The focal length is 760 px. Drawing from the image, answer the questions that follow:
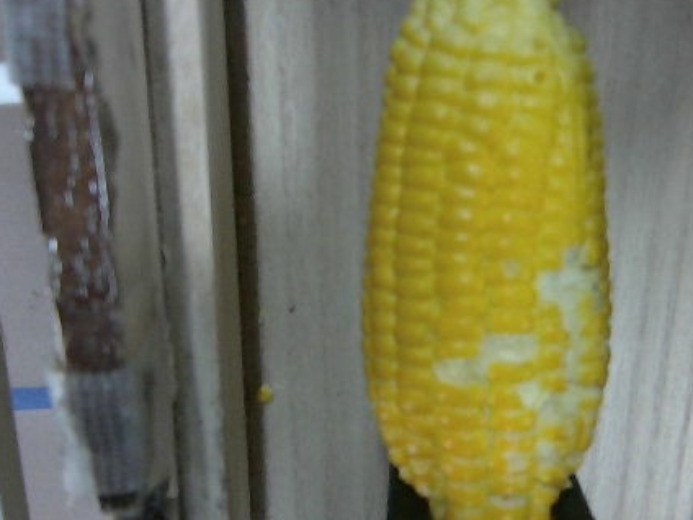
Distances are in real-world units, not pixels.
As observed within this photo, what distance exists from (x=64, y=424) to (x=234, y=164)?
0.08 meters

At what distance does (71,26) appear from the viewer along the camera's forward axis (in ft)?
0.32

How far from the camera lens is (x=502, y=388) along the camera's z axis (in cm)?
12.1

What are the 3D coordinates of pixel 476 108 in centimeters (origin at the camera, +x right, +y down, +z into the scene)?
(2.1, -2.4, 11.9)

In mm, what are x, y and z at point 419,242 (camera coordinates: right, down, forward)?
(12, -3, 124)

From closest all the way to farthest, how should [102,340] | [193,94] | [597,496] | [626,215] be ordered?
[102,340]
[193,94]
[626,215]
[597,496]

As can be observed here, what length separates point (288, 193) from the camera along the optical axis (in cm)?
17.8

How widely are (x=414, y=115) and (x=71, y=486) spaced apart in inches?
3.08

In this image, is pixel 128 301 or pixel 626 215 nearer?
pixel 128 301

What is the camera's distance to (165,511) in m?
0.14

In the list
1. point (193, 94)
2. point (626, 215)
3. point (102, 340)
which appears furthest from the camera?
point (626, 215)

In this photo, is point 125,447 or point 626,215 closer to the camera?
point 125,447

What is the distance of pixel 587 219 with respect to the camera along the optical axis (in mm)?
123

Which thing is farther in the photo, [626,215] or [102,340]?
[626,215]

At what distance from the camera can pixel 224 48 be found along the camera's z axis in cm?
15.9

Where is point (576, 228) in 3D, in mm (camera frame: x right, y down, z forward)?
(38, -5, 122)

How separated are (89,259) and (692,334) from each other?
157 mm

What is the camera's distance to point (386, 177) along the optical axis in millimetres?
130

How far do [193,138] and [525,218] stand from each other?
0.195 ft

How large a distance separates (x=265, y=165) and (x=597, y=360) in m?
0.09

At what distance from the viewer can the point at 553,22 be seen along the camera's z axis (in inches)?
4.75

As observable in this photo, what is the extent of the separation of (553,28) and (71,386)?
0.303 ft

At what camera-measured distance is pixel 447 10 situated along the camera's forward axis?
0.401ft
